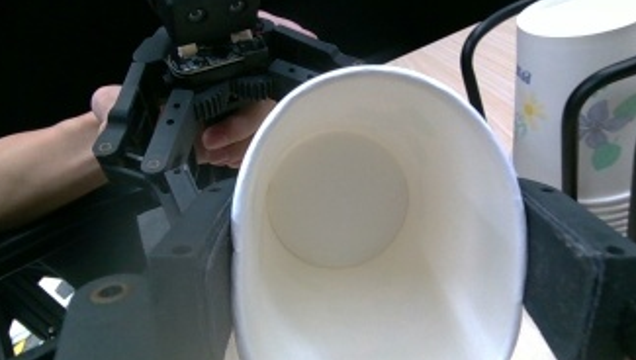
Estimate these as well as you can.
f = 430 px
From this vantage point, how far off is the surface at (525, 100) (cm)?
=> Looks like 19.2 centimetres.
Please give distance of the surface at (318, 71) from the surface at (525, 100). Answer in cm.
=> About 10.1 centimetres, straight-line.
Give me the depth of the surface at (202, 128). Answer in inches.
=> It's roughly 8.9 inches from the lens.
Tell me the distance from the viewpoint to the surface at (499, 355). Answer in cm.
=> I'd estimate 8.4 centimetres.
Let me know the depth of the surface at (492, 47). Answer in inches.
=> Estimated at 18.3 inches.
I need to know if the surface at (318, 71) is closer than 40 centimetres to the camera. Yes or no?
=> Yes.
